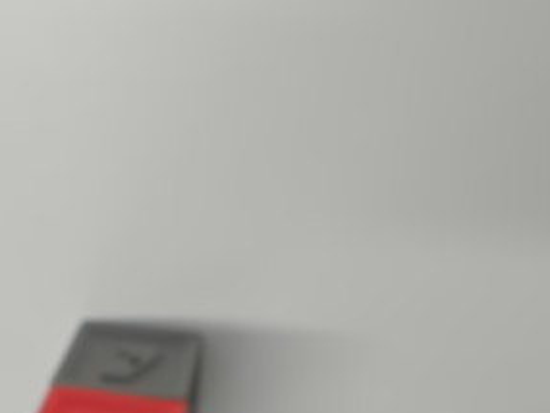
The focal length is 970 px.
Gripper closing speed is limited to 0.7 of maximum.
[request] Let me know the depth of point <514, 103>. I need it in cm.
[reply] 39.5 cm
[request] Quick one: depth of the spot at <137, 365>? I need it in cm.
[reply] 42.0 cm
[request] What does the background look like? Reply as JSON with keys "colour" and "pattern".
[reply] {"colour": "light grey", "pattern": "plain"}
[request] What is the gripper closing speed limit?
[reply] The gripper closing speed is limited to 0.7 of maximum.
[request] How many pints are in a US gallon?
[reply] There are 8 pints in a US gallon.
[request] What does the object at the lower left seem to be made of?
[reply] It looks like plastic, though the blur makes it hard to be certain.
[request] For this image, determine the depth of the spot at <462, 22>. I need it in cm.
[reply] 38.5 cm
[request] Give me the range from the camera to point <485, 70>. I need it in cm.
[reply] 39.1 cm
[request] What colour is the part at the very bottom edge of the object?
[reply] It is red.
